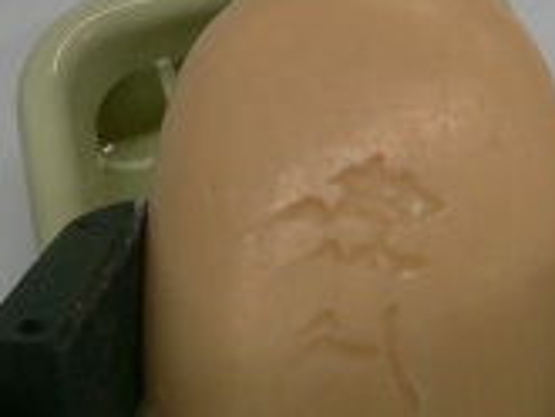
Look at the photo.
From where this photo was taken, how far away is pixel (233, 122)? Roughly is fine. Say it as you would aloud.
three inches
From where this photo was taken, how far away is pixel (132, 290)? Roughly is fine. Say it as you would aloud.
three inches
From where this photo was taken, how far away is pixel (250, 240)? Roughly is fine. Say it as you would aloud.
three inches
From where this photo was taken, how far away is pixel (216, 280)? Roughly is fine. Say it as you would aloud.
three inches
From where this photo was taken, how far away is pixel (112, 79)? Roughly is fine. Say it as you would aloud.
five inches
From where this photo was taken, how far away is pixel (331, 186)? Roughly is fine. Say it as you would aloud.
three inches
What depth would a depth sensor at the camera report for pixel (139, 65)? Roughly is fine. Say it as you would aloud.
five inches
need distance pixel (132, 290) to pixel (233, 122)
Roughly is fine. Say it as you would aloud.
one inch
